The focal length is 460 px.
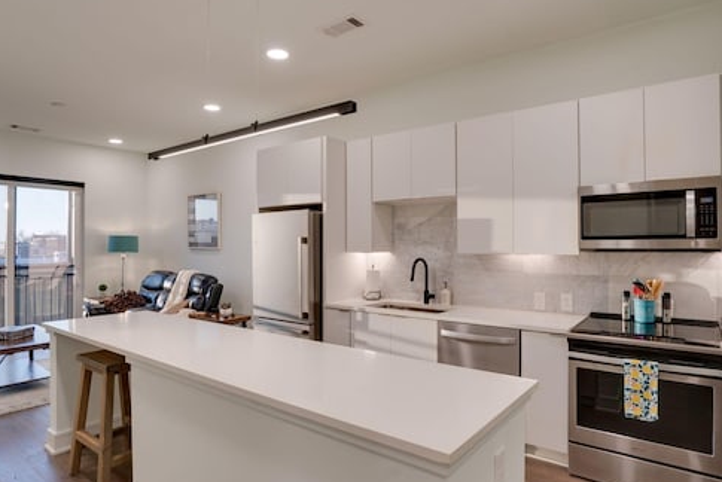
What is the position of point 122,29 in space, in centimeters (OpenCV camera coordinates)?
(-167, -149, 328)

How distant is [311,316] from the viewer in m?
3.98

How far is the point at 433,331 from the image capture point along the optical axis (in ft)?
10.9

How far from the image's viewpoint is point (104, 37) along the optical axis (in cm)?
342

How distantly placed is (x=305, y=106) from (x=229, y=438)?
3973 mm

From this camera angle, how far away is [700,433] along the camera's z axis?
236cm

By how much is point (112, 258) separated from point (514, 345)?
21.1 feet

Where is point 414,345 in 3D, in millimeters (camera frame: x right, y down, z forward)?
(401, 784, 3413)

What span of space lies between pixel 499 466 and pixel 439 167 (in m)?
2.52

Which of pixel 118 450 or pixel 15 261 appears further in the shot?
pixel 15 261

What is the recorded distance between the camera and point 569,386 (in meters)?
2.75

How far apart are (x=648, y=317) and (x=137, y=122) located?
5.73 meters

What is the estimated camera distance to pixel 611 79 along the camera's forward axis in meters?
3.24

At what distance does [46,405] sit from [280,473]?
3539 millimetres

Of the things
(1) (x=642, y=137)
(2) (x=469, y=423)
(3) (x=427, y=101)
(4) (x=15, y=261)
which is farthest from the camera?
(4) (x=15, y=261)

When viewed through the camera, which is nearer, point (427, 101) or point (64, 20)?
point (64, 20)

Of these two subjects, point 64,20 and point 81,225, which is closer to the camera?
point 64,20

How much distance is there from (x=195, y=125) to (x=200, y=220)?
140 cm

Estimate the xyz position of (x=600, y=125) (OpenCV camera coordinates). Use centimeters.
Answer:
(151, -72, 289)

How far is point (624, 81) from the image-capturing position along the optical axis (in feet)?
10.4

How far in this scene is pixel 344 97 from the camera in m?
4.80

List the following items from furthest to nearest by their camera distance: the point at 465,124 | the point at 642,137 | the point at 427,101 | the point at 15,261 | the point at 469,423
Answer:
the point at 15,261
the point at 427,101
the point at 465,124
the point at 642,137
the point at 469,423

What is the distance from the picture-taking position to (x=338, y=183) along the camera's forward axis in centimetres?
422
